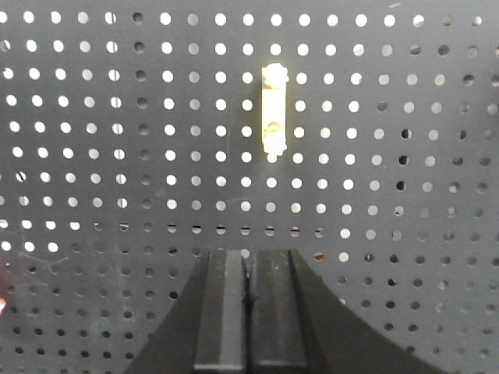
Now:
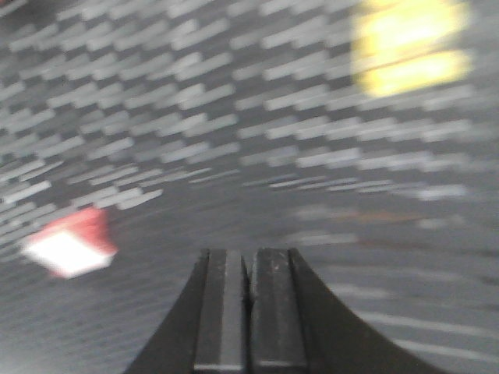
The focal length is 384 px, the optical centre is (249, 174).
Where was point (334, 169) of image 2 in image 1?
[221, 212]
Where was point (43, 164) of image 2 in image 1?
out of view
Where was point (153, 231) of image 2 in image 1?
[58, 276]
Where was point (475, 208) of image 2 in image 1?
[330, 240]
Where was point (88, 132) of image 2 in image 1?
out of view
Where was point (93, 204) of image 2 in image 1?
out of view
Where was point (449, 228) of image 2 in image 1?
[313, 257]
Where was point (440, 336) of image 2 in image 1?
hidden
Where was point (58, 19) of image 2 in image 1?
out of view
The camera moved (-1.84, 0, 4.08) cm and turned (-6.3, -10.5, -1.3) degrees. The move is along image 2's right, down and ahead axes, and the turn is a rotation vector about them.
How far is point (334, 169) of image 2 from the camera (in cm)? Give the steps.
Match in image 1: (221, 212)
Lens distortion: small
With the camera's turn undone = (221, 212) rotated by (6.3, 10.5, 1.3) degrees = (291, 170)
Disparity in x = 291 − 334 = -43 px
Pixels from centre = 291 − 249 = 42 px
Depth = (focal length × move right − pixels from centre × move ahead) / disparity = (384 × (-1.84) − 42 × 4.08) / (-43) = (-706.56 − 171.36) / (-43) = -877.92 / (-43) = 20.4 cm
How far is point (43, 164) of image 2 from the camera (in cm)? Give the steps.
Match in image 1: out of view, so can't triangulate
Estimated depth ≈ 24.8 cm
